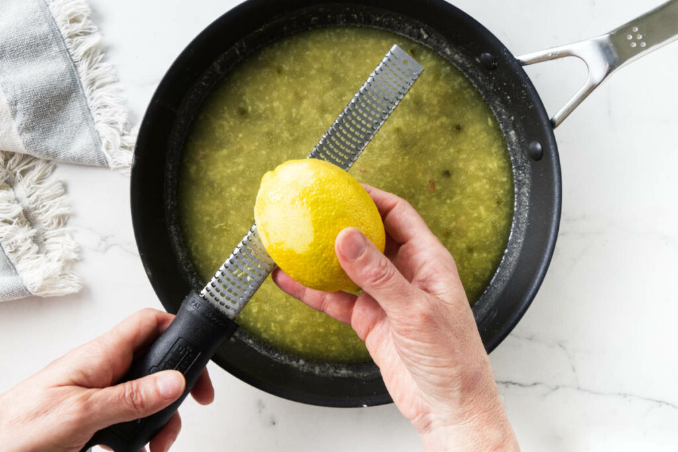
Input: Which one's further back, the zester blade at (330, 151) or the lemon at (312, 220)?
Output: The zester blade is farther.
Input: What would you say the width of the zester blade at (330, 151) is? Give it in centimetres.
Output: Probably around 2.4 centimetres.
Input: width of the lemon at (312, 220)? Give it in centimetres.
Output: 7.0 centimetres wide.
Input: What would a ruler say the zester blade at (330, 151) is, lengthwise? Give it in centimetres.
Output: Around 18.8 centimetres long.
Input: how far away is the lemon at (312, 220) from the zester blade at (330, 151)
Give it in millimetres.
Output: It's about 87 millimetres.
